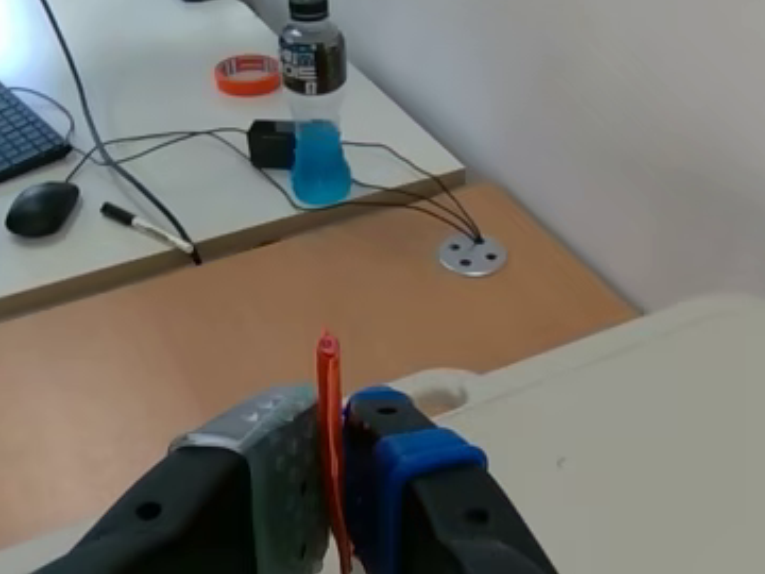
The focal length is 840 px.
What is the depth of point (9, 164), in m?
0.977
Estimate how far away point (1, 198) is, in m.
0.947
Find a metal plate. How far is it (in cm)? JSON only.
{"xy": [464, 256], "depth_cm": 91.9}
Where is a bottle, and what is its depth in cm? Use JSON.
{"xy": [309, 43], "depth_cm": 82.4}
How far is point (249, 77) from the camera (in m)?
1.152
